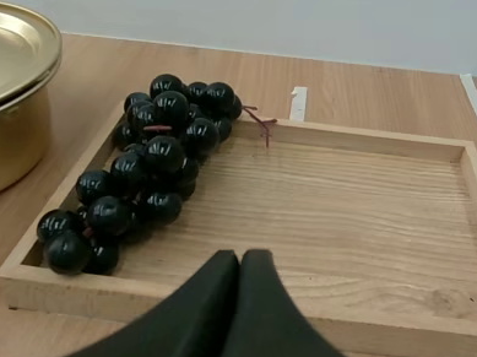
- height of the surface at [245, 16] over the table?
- 0.038 m
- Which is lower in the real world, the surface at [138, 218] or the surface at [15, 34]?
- The surface at [138, 218]
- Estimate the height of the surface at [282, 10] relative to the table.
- 0.048 m
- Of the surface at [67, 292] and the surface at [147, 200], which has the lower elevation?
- The surface at [67, 292]
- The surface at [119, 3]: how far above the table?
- 0.038 m
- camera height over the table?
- 0.219 m
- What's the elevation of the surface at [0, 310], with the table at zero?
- 0.000 m
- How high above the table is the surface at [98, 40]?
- 0.000 m
